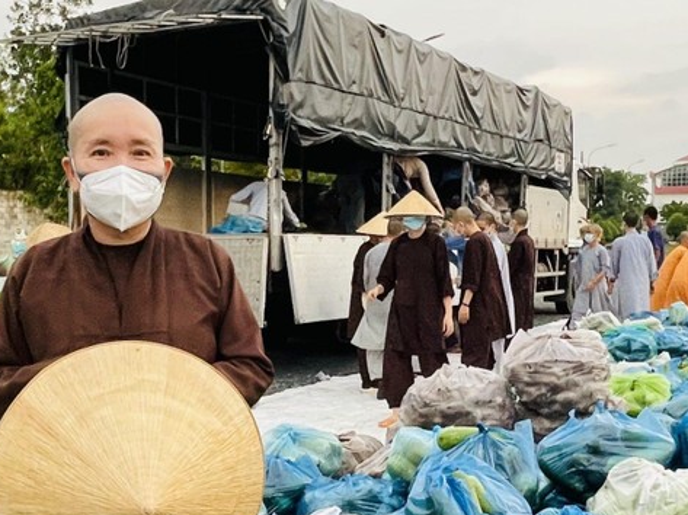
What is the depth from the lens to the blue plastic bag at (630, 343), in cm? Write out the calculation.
Opposite edges: (605, 342), (656, 342)
Actual size parallel to the image plane ≈ 32.8 cm
Size in the image = 656 − 605 = 51 px
Focal length ≈ 940 px
Distance from the camera = focal length × actual size ÷ size in the image = 940 × 32.8 ÷ 51 = 604.5 cm
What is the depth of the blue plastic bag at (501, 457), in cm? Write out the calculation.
Opposite edges: (446, 450), (537, 508)
Actual size parallel to the image plane ≈ 35.7 cm
Size in the image = √((537 − 446)² + (508 − 450)²) = 108 px
Distance from the camera = focal length × actual size ÷ size in the image = 940 × 35.7 ÷ 108 = 310.7 cm
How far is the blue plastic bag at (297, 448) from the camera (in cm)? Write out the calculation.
Opposite edges: (264, 437), (345, 459)
Actual size parallel to the image plane ≈ 34.6 cm
Size in the image = √((345 − 264)² + (459 − 437)²) = 84 px
Distance from the camera = focal length × actual size ÷ size in the image = 940 × 34.6 ÷ 84 = 387.2 cm
